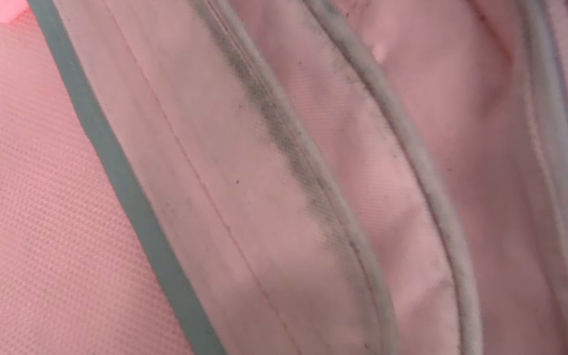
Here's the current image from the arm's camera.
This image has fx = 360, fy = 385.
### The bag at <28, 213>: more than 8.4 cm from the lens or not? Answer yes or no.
Yes

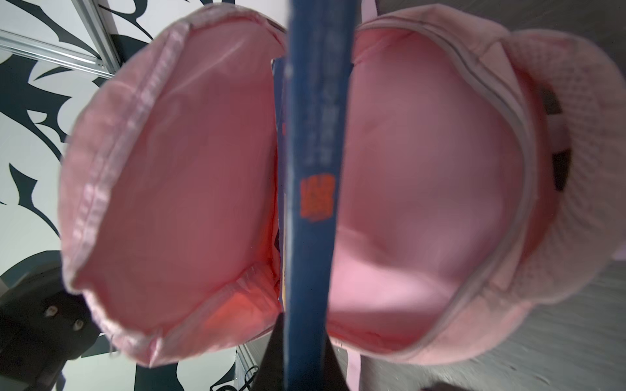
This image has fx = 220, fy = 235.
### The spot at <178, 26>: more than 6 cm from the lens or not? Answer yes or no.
Yes

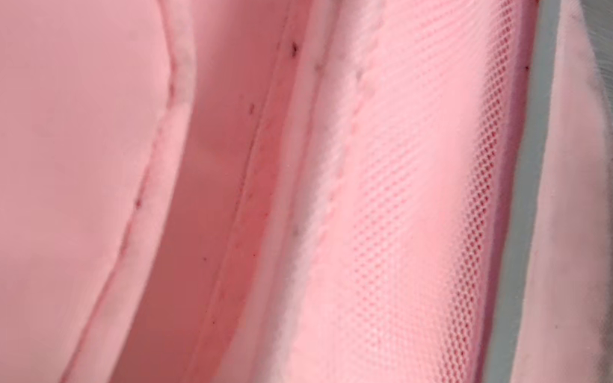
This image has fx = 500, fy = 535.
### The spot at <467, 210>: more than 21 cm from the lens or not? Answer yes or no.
No

